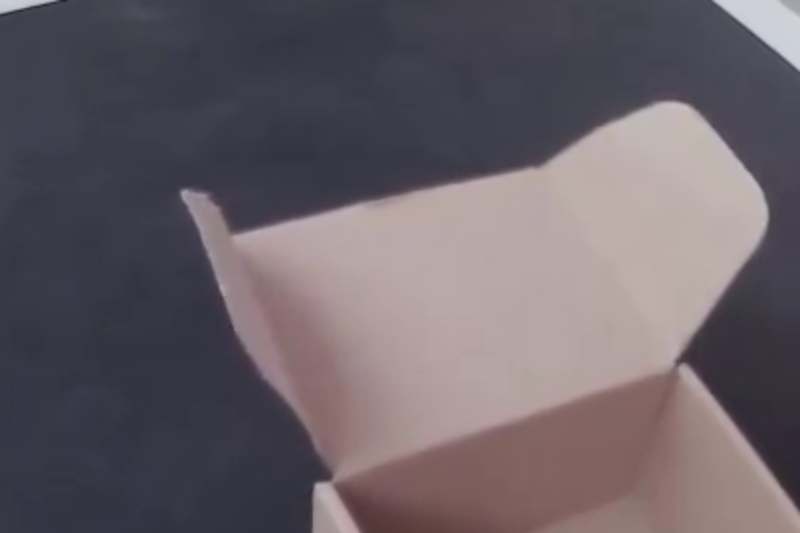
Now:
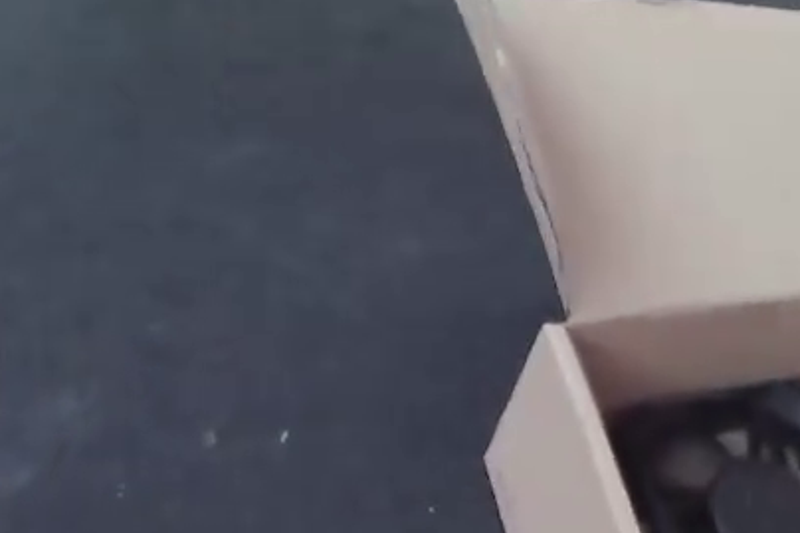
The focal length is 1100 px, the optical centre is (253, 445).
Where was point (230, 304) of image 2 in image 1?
[93, 523]
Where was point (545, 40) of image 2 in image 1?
[295, 260]
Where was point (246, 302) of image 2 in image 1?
[106, 519]
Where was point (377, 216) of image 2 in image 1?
[201, 433]
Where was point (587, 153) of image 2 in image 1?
[335, 345]
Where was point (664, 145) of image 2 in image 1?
[400, 322]
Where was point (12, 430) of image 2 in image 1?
out of view
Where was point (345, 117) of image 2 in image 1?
[167, 356]
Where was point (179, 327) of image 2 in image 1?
out of view
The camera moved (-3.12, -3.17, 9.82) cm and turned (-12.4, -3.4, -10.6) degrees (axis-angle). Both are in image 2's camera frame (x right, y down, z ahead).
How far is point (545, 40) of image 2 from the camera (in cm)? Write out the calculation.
Match in image 1: (295, 260)
Lens distortion: too large to triangulate
Depth by eye ≈ 33.5 cm
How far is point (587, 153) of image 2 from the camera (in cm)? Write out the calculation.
Match in image 1: (335, 345)
Lens distortion: too large to triangulate
Depth by eye ≈ 31.8 cm
